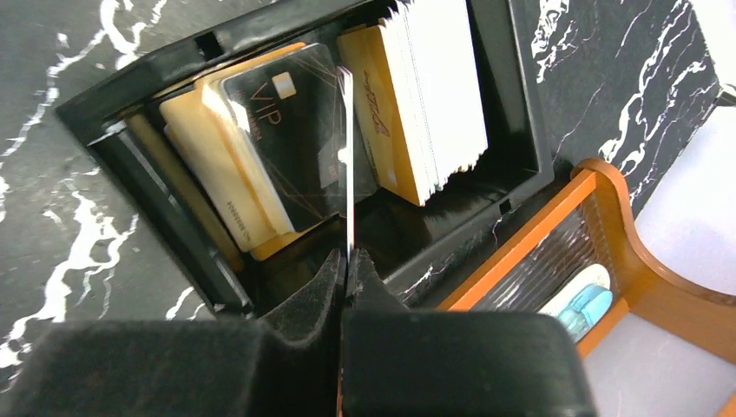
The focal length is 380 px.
Say the depth of point (279, 286). (in inches) approximately 7.3 in
Find the distance between point (22, 191) and the camera. (in inches) approximately 6.4 in
What is the depth value of point (136, 253) in inches? approximately 7.4 in
How much distance lies between point (136, 253) and point (88, 18), point to point in inches? approximately 4.2 in
What is the depth value of point (88, 18) in inches? approximately 6.1 in
